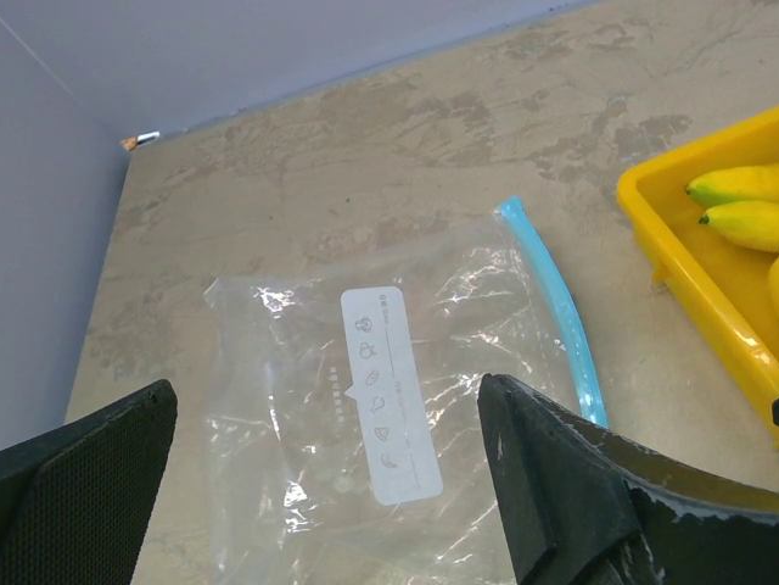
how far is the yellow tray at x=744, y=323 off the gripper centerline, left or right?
Just about 21.7 centimetres right.
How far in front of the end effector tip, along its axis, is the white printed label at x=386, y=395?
Approx. 8.0 centimetres.
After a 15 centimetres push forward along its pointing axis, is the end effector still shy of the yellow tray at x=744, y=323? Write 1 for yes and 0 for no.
0
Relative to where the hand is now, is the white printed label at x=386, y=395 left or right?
Pretty sure it's right.
